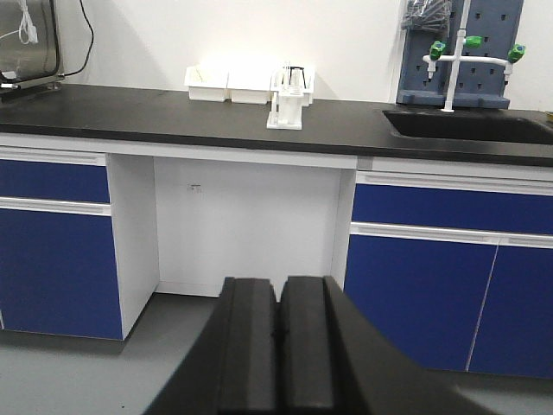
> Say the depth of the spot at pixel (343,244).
124.5 centimeters.
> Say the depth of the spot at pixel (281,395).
7.4 centimeters.
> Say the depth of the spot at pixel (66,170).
116.3 centimeters.
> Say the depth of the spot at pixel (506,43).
159.5 centimeters.
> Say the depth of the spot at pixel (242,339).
8.4 centimeters.
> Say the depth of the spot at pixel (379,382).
6.9 centimeters.
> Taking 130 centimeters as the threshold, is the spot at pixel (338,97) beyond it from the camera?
Yes.
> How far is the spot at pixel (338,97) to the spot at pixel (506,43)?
63.7 centimeters.
